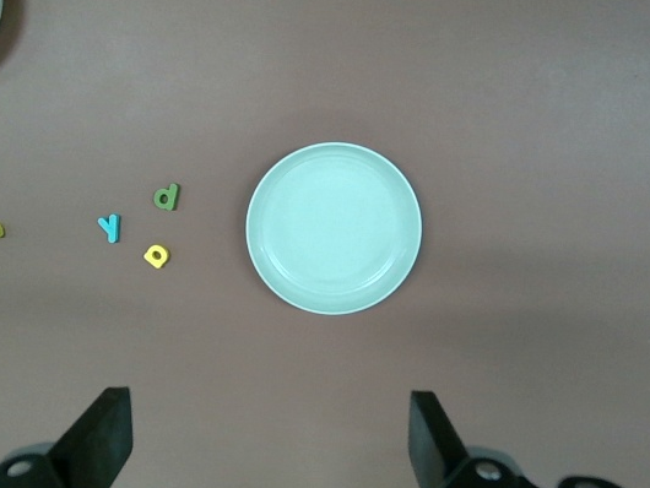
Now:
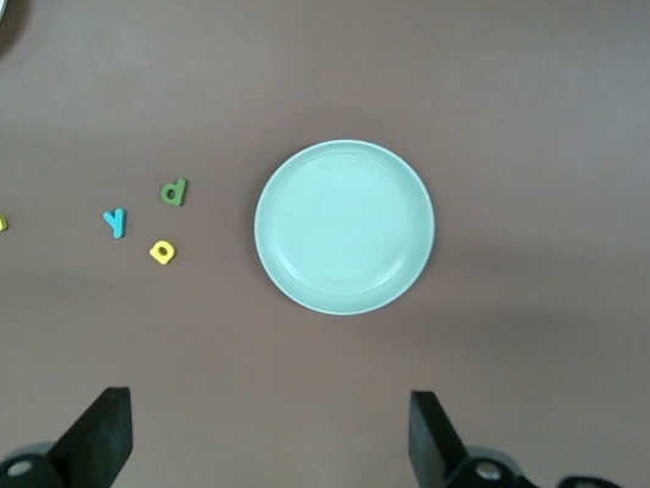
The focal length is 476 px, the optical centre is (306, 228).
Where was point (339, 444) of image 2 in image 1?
[334, 443]
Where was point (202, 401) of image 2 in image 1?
[198, 403]
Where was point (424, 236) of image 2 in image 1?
[413, 235]
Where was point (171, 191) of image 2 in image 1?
[163, 196]
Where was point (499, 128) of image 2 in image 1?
[484, 128]
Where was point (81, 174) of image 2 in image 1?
[76, 181]
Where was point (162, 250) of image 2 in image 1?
[156, 254]
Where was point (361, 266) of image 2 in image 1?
[351, 266]
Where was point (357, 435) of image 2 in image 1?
[352, 434]
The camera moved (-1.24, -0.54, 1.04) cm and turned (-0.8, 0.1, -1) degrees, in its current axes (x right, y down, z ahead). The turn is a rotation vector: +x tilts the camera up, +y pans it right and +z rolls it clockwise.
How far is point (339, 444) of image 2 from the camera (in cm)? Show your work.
In image 1: (334, 443)
Lens distortion: small
Corrected for the turn = (334, 443) rotated by (0.8, -0.1, 1) degrees = (329, 435)
Shift in x = 329 - 339 = -10 px
Pixels from centre = 329 - 306 = 23 px
Depth = (focal length · move right - pixels from centre · move ahead) / shift = (476 · (-1.24) - 23 · 1.04) / (-10) = (-590.24 - 23.92) / (-10) = -614.16 / (-10) = 61.4 cm
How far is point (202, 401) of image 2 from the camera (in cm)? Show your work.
In image 1: (198, 403)
Lens distortion: small
Corrected for the turn = (198, 403) rotated by (0.8, -0.1, 1) degrees = (195, 394)
Shift in x = 195 - 202 = -7 px, too small to triangulate
Depth ≈ 60.0 cm
